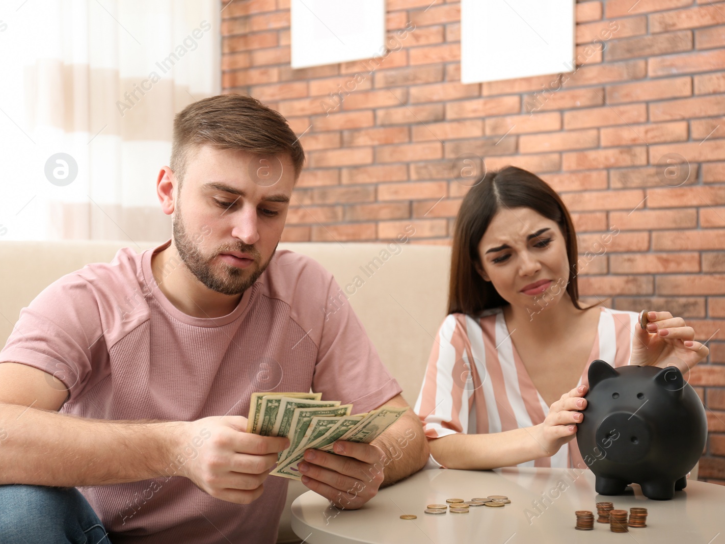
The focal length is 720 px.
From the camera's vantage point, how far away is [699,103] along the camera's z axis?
2.98 meters

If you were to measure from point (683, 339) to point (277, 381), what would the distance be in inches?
36.2

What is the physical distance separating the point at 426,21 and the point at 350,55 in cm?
44

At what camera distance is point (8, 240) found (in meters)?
2.49

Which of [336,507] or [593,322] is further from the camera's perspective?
[593,322]

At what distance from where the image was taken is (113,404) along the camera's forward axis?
1491mm

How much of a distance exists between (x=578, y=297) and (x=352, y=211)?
1.81 m

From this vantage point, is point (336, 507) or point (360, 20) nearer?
point (336, 507)

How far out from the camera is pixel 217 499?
155cm

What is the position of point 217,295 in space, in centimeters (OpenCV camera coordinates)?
(-33, 5, 163)

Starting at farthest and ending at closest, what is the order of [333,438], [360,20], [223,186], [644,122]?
[360,20]
[644,122]
[223,186]
[333,438]

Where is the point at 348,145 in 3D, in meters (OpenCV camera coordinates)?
(-0.07, -0.67, 3.80)

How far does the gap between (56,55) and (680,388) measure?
292cm

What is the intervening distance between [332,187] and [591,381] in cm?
263

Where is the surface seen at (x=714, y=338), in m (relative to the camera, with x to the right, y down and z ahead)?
(1.45, 0.27, 2.96)

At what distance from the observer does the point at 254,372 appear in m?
1.63

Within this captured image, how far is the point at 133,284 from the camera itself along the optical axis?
1.58 m

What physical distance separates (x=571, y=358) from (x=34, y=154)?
2.36 m

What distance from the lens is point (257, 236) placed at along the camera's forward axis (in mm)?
1521

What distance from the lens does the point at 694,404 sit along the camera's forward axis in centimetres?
129

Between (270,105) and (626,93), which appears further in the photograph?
(270,105)

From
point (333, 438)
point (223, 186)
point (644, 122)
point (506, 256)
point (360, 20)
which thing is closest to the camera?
point (333, 438)

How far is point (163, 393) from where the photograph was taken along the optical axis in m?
1.53
